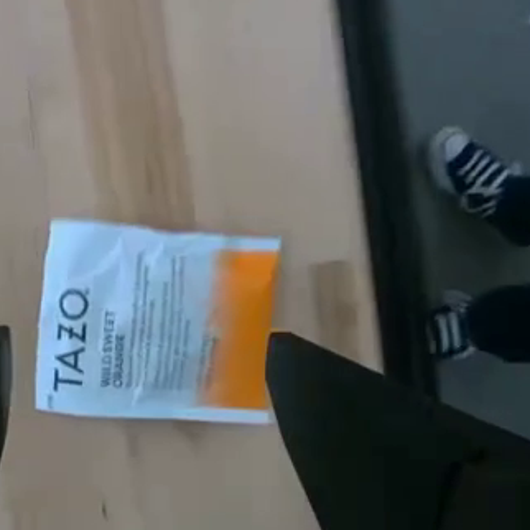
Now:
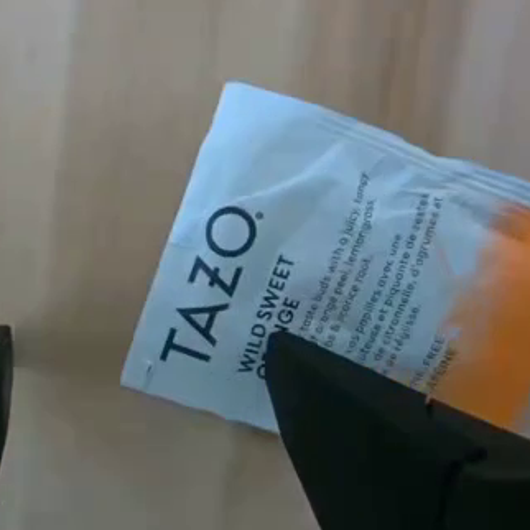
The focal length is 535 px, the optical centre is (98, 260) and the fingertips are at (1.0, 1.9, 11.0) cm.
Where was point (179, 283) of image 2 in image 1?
[52, 341]
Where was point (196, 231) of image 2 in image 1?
[54, 308]
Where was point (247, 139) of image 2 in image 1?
[71, 248]
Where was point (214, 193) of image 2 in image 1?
[59, 284]
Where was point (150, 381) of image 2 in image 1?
[51, 404]
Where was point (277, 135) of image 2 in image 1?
[86, 243]
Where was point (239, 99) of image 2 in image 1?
[60, 228]
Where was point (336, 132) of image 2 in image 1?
[117, 234]
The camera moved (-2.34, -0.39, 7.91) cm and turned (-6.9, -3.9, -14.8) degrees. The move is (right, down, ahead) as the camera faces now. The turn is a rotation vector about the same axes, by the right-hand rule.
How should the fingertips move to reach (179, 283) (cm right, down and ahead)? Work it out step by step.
Same point in image 1: (52, 341)
Lens distortion: small
Without the rotation = (52, 341) rotated by (6.9, 3.9, 14.8) degrees = (78, 267)
Parallax in x = 78 − 179 = -101 px
Pixels from centre = 78 − 98 = -20 px
Depth = (focal length × move right − pixels from centre × move ahead) / parallax = (535 × (-2.34) − (-20) × 7.91) / (-101) = (-1251.9 − (-158.2)) / (-101) = -1093.7 / (-101) = 10.8 cm
Right of the camera = (x − centre x) × depth / focal length = (179 − 98) × 10.8 / 535 = 1.6 cm
Down from the camera = (y − centre y) × depth / focal length = (283 − 260) × 10.8 / 535 = 0.5 cm
From the fingertips = (right, down, depth) − fingertips = (1.6, 0.5, 10.8) − (1.0, 1.9, 11.0) = (0.6, -1.4, -0.2) cm
Would closing now pinch that exact spot? maybe
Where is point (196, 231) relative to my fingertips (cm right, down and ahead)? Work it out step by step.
Same point in image 1: (54, 308)
Lens distortion: small
Without the rotation = (54, 308) rotated by (6.9, 3.9, 14.8) degrees = (88, 236)
Parallax in x = 88 − 196 = -108 px
Pixels from centre = 88 − 98 = -10 px
Depth = (focal length × move right − pixels from centre × move ahead) / parallax = (535 × (-2.34) − (-10) × 7.91) / (-108) = (-1251.9 − (-79.1)) / (-108) = -1172.8 / (-108) = 10.9 cm
Right of the camera = (x − centre x) × depth / focal length = (196 − 98) × 10.9 / 535 = 2.0 cm
Down from the camera = (y − centre y) × depth / focal length = (231 − 260) × 10.9 / 535 = -0.6 cm
From the fingertips = (right, down, depth) − fingertips = (2.0, -0.6, 10.9) − (1.0, 1.9, 11.0) = (1.0, -2.5, -0.1) cm
Would closing now pinch that exact spot? no
